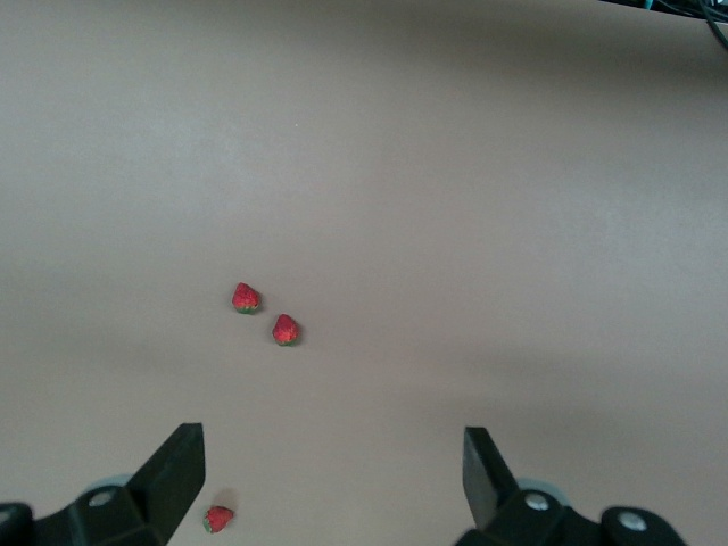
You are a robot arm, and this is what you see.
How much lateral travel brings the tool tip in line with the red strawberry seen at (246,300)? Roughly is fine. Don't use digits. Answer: left: fourteen centimetres
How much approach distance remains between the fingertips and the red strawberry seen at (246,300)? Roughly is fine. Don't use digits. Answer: thirty-eight centimetres
